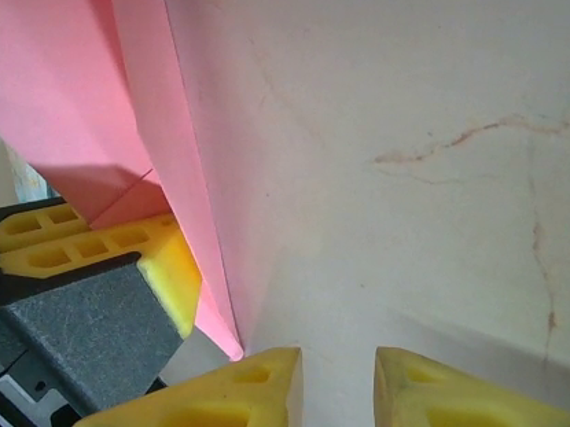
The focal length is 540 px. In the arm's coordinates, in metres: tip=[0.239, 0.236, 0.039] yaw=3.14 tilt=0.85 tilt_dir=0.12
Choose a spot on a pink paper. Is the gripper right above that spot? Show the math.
Pink paper: pixel (88, 114)
Spot straight below the gripper: (444, 296)
Offset right in the picture ~ -0.113 m
Offset up in the picture ~ 0.010 m
Picture right, in the arm's axes = (cos(yaw), sin(yaw)) = (cos(3.14), sin(3.14)) = (-1.000, 0.002)
Picture up, in the arm's axes = (-sin(yaw), cos(yaw)) = (-0.002, -1.000)
Move = offset right * picture right + offset up * picture up = -0.113 * (-1.000, 0.002) + 0.010 * (-0.002, -1.000) = (0.113, -0.010) m
Goal = tip + move = (0.239, 0.236) + (0.113, -0.010) = (0.352, 0.226) m
Length of the move = sqrt(0.113**2 + (-0.010)**2) = 0.113 m
Lined up (within 0.02 m)? 0.113 >= 0.02, so no
